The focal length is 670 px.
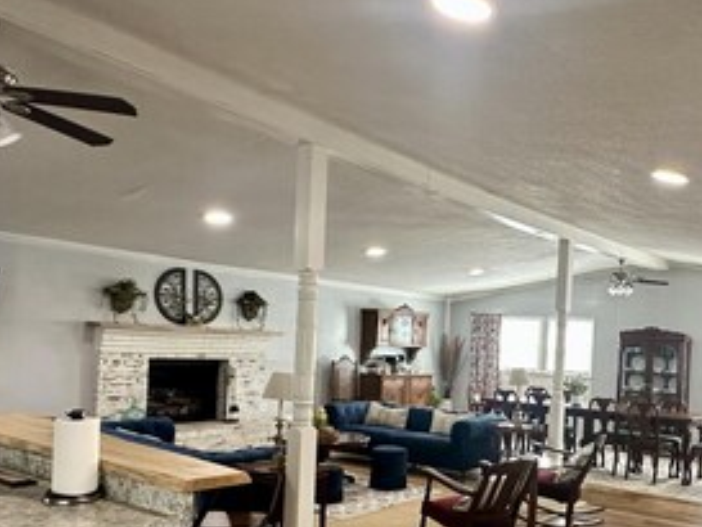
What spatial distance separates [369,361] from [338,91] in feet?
24.8

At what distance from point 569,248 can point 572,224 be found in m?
0.48

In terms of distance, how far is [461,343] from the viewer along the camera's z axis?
11.9 metres

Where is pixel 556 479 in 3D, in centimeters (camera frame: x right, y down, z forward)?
(169, 178, 508)

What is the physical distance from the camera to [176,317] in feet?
28.6

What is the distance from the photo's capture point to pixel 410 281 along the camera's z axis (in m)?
10.8

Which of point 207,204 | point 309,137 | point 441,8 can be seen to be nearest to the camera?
point 441,8

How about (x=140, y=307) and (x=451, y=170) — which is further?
(x=140, y=307)

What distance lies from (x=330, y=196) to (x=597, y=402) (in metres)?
4.75

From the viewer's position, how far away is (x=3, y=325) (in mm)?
7362

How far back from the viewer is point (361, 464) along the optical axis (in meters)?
7.97

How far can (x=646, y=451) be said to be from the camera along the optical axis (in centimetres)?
737

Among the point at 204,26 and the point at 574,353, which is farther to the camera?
the point at 574,353

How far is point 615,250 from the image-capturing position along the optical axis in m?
7.76

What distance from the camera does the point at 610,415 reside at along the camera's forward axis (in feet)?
25.0

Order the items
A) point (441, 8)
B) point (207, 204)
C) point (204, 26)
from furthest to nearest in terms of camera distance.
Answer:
point (207, 204) → point (204, 26) → point (441, 8)

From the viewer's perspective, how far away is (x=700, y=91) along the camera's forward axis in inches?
92.7

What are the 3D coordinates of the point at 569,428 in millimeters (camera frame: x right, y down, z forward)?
(3018, 2273, 8566)

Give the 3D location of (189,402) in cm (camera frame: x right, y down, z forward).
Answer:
(-190, 180, 887)

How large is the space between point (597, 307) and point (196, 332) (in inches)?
236

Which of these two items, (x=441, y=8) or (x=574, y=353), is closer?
(x=441, y=8)

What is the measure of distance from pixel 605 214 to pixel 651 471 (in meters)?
3.94

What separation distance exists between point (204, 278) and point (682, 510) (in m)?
6.31
